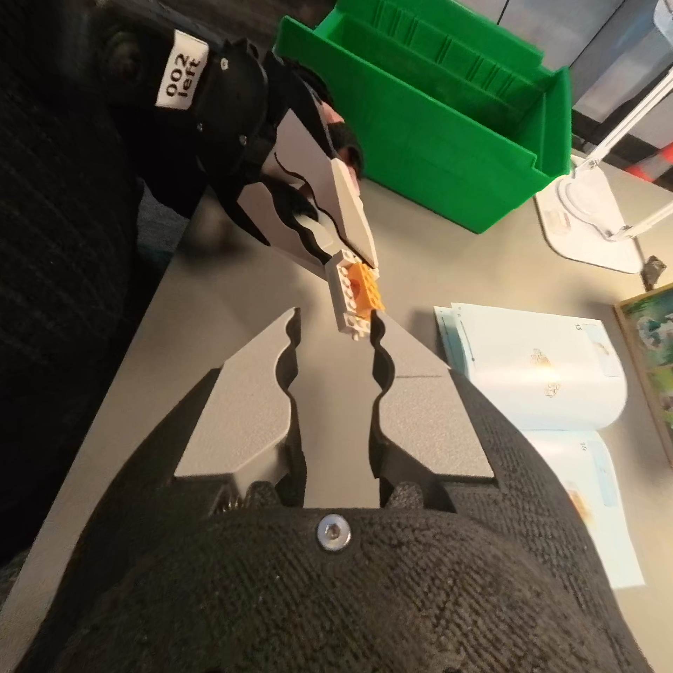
camera-to-small lego assembly near x=355, y=295 distance: 6.3 in
camera-to-surface at x=345, y=135 distance: 7.0 in
distance from camera to the instruction booklet near x=528, y=367: 9.7 in
the green bin near x=437, y=145 depth from viewpoint: 10.7 in
